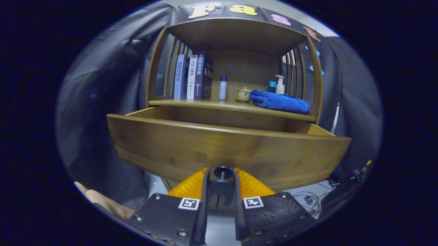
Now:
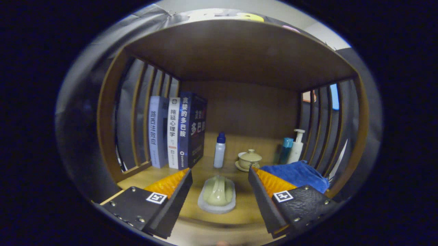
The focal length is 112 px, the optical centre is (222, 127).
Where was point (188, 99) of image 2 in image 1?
[203, 54]
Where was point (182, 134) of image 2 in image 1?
[199, 73]
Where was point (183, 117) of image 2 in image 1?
[199, 63]
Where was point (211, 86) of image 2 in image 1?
[215, 52]
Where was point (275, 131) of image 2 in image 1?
[262, 80]
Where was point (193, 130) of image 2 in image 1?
[205, 72]
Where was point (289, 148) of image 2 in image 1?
[274, 87]
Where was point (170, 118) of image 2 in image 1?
[191, 65]
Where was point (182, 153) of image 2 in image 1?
[197, 85]
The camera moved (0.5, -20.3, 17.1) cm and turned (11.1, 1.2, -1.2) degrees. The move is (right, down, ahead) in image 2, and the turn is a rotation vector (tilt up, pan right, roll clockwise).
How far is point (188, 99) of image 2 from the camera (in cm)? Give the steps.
In image 1: (203, 54)
Lens distortion: too large to triangulate
Estimated depth: about 28.3 cm
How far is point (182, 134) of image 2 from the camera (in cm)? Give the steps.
In image 1: (199, 73)
Lens distortion: too large to triangulate
Estimated depth: about 29.1 cm
